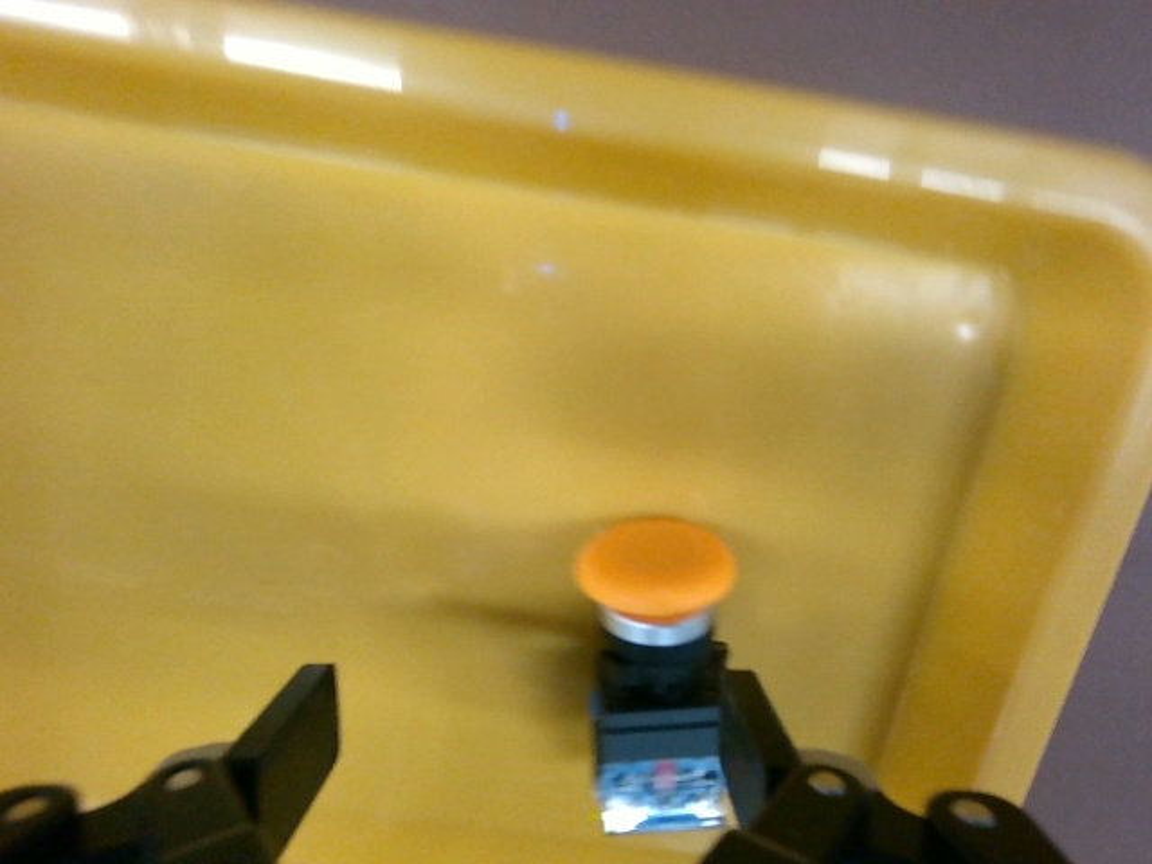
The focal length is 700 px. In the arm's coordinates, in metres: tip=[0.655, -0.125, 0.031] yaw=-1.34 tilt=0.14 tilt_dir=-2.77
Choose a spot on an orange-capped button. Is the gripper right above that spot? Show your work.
Orange-capped button: at (657, 666)
Where the gripper would land: (538, 617)
Gap right in the picture: about 0.030 m
Gap up in the picture: about -0.001 m
Picture right, in the arm's axes = (cos(yaw), sin(yaw)) = (cos(-1.34), sin(-1.34)) = (0.229, -0.973)
Picture up, in the arm's axes = (-sin(yaw), cos(yaw)) = (0.973, 0.229)
Move = gap right * picture right + gap up * picture up = 0.030 * (0.229, -0.973) + (-0.001) * (0.973, 0.229) = (0.006, -0.029) m
Target = tip + move = (0.655, -0.125) + (0.006, -0.029) = (0.661, -0.154) m
Distance to move = sqrt(0.006^2 + (-0.029)^2) = 0.030 m
Lined up (within 0.02 m)? 0.030 >= 0.02, so no
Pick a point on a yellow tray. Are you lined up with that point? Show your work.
Yellow tray: at (540, 161)
Where the gripper would land: (538, 617)
Gap right in the picture: about 0.003 m
Gap up in the picture: about 0.119 m
Picture right, in the arm's axes = (cos(yaw), sin(yaw)) = (cos(-1.34), sin(-1.34)) = (0.229, -0.973)
Picture up, in the arm's axes = (-sin(yaw), cos(yaw)) = (0.973, 0.229)
Move = gap right * picture right + gap up * picture up = 0.003 * (0.229, -0.973) + 0.119 * (0.973, 0.229) = (0.116, 0.024) m
Target = tip + move = (0.655, -0.125) + (0.116, 0.024) = (0.771, -0.101) m
Distance to move = sqrt(0.116^2 + 0.024^2) = 0.118 m
Lined up (within 0.02 m)? 0.118 >= 0.02, so no
